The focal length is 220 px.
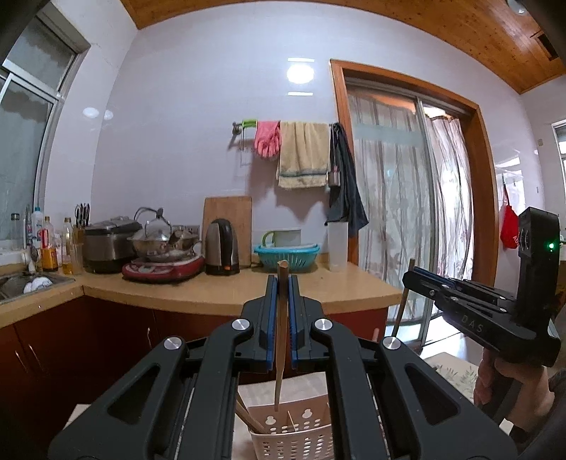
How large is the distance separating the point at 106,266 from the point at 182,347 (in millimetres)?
976

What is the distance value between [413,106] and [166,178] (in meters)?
1.884

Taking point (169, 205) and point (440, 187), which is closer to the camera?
point (169, 205)

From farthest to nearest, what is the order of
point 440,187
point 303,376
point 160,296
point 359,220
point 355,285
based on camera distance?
point 440,187, point 359,220, point 355,285, point 160,296, point 303,376

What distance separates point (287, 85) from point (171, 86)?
78.3 cm

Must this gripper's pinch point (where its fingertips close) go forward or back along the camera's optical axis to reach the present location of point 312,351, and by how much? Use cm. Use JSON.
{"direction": "back", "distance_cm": 6.1}

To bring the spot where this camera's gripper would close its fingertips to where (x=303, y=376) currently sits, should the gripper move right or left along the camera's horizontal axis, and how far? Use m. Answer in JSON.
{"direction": "right", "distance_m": 0.057}

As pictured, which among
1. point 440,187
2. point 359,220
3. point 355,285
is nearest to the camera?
point 355,285

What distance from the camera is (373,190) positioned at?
1.344 meters

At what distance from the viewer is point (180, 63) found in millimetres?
1095

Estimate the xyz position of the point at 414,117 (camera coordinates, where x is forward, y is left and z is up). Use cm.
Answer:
(135.4, -106.5, 89.7)

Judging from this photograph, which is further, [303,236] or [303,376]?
[303,236]

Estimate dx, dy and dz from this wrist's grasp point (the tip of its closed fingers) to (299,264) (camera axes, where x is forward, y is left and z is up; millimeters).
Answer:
(748, -67, -111)

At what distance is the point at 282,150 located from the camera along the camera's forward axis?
1.035m

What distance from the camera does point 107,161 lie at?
1088 millimetres

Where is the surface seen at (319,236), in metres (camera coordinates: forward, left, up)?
(1.140, -0.195, -0.041)

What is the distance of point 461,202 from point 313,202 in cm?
132.9

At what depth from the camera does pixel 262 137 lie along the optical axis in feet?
3.267

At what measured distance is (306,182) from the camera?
40.80 inches

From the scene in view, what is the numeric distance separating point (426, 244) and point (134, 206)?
195.6 cm

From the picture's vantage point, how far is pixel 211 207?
109.3cm

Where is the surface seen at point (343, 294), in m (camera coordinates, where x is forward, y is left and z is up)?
(0.604, -0.179, -0.194)

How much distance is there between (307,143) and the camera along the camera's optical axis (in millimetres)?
1030

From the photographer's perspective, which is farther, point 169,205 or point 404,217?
point 404,217

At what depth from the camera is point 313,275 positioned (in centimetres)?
84.8

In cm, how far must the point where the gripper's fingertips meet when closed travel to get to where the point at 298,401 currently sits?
24.4

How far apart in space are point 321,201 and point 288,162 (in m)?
0.269
